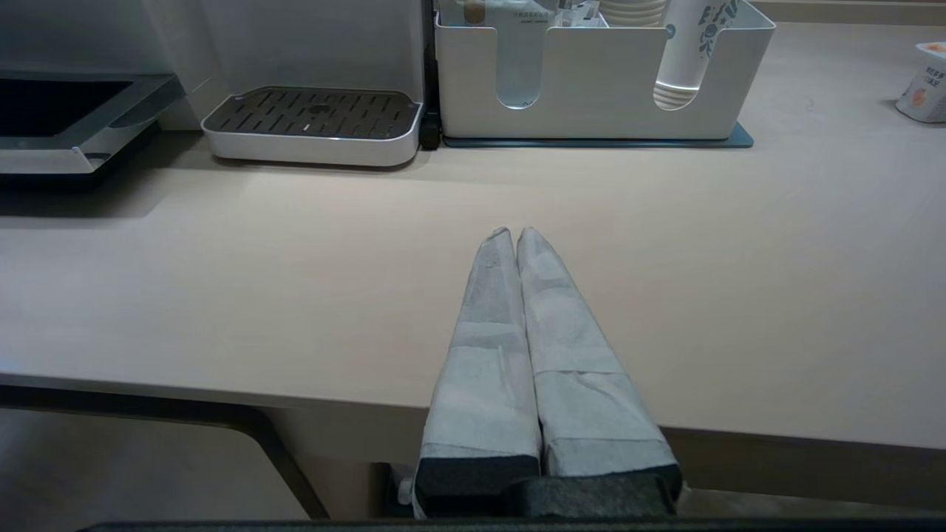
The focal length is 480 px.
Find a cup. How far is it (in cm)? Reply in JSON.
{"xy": [688, 45], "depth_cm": 40.6}
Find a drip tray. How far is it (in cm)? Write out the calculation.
Pixel: (293, 124)
Edge pixels: (204, 120), (416, 130)
Size in pixels = √((416 − 204)² + (130 − 120)²) = 212 px
Physical size ≈ 19.1 cm
Distance from the camera = focal length × physical size / size in pixels = 480 × 19.1 / 212 = 43.2 cm
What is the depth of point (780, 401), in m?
0.264
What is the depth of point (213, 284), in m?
0.325
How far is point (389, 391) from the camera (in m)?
0.267
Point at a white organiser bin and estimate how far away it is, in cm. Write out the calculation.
Pixel: (596, 104)
Edge pixels: (605, 28), (611, 138)
Size in pixels = √((611 − 605)² + (138 − 28)²) = 110 px
Physical size ≈ 9.9 cm
Distance from the camera = focal length × physical size / size in pixels = 480 × 9.9 / 110 = 43.2 cm
